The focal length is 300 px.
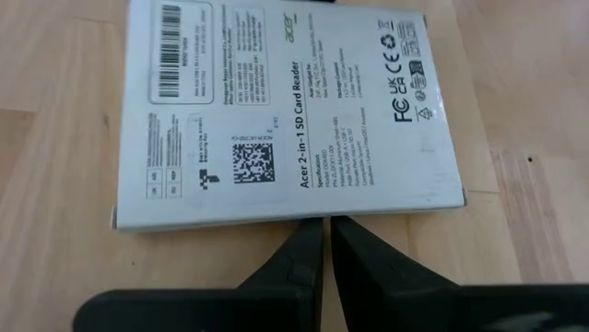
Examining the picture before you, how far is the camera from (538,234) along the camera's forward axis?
0.360 feet

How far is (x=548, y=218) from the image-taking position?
4.46 inches

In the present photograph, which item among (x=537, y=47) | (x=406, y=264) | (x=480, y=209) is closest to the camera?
(x=406, y=264)

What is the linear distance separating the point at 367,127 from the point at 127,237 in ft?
0.27

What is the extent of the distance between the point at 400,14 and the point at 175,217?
0.11m

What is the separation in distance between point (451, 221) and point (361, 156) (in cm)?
4.1

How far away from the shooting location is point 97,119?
9.7 cm

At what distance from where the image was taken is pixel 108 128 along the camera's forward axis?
0.10m

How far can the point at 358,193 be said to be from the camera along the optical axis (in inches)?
3.71

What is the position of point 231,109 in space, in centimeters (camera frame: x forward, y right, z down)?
(9.5, -2.0, -1.8)

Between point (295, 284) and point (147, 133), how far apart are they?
6.1 cm

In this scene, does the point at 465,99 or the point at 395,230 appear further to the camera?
the point at 465,99

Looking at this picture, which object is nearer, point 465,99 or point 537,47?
point 465,99

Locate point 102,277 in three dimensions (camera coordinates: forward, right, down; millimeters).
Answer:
(81, -53, 31)

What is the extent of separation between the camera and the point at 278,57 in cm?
10.0

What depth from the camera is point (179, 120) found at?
9.1 cm

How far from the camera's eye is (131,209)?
0.258 ft

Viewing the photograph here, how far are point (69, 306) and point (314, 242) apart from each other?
0.219 feet

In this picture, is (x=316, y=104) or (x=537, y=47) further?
(x=537, y=47)

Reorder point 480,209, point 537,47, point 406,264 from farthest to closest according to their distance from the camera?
point 537,47 → point 480,209 → point 406,264

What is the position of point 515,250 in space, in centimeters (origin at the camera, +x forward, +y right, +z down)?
(10.5, 7.9, 3.0)

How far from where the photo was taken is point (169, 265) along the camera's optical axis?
88mm

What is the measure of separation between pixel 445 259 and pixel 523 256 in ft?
0.10
